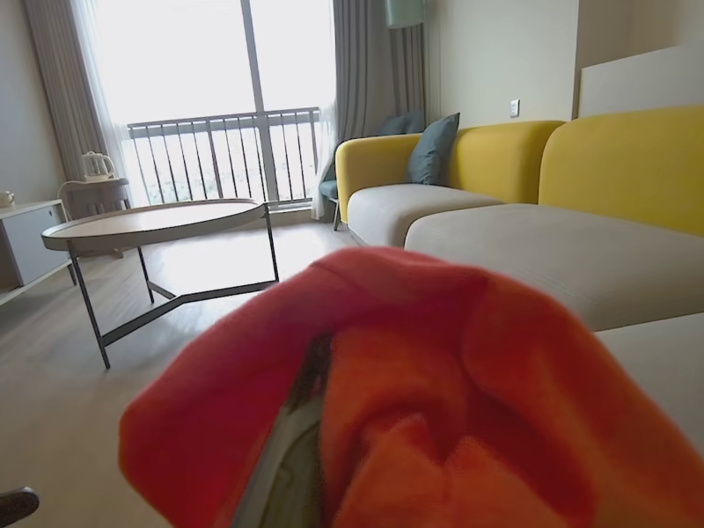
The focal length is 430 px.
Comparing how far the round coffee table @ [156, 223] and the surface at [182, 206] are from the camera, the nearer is the round coffee table @ [156, 223].
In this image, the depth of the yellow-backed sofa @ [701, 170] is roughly 3 ft.
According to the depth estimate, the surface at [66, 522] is 3 ft from the camera.
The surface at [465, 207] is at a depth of 6 ft.
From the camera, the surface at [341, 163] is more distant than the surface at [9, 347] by 4 ft.
